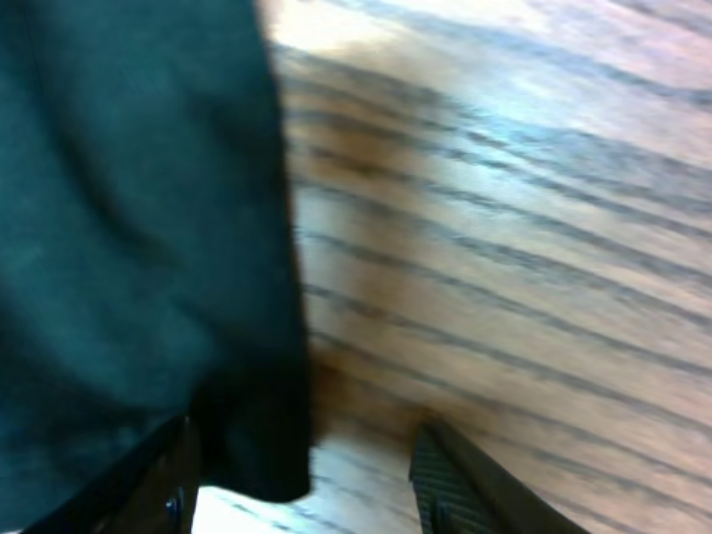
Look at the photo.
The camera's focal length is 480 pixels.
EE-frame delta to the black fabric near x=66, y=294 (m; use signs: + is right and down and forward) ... -0.047, -0.027, 0.011
